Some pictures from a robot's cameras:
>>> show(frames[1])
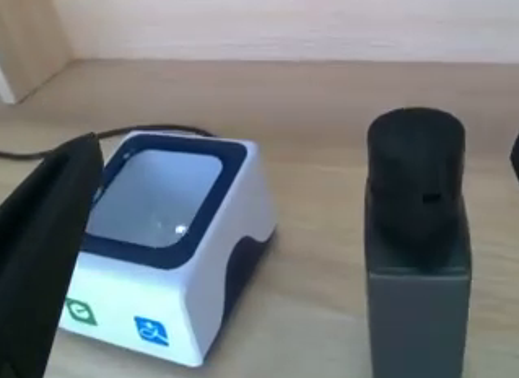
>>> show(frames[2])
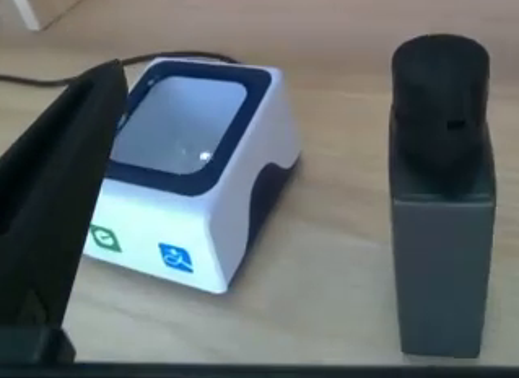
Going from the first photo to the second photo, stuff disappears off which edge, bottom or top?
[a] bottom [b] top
[b] top

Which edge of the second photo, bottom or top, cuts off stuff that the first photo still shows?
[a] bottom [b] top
[b] top

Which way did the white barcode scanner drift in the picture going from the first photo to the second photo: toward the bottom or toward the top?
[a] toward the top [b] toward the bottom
[a] toward the top

